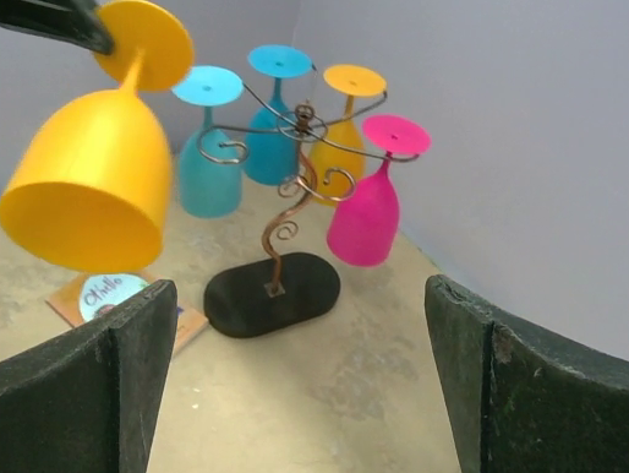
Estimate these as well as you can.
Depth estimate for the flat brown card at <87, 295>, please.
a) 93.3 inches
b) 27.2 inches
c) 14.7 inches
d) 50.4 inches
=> b
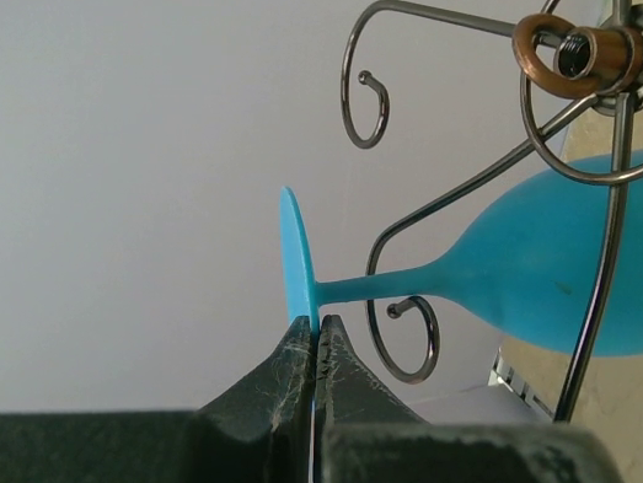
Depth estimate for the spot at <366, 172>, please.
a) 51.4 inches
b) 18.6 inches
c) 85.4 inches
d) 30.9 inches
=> b
